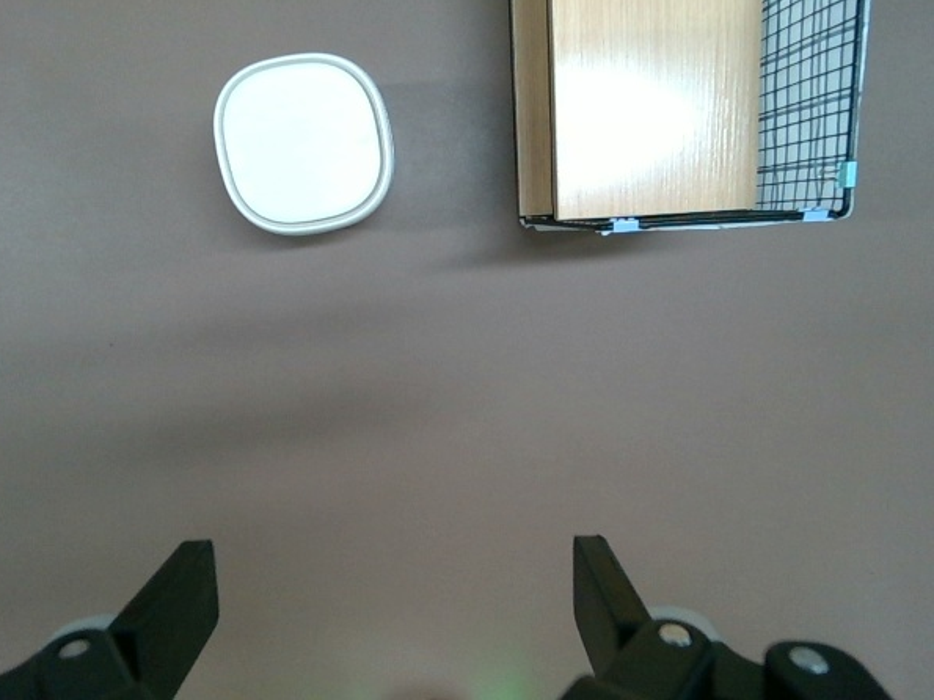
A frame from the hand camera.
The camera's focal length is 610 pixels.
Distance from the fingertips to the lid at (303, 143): 37 cm.
